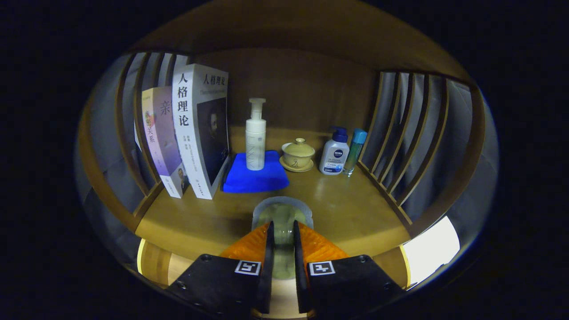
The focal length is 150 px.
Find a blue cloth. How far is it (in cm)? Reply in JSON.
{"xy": [246, 181], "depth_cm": 28.2}
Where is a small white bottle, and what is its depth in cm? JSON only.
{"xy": [336, 149], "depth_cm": 32.5}
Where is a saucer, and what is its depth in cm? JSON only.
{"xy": [309, 166], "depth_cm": 37.1}
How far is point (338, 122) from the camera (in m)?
0.384
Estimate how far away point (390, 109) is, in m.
0.269
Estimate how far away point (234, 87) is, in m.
0.299
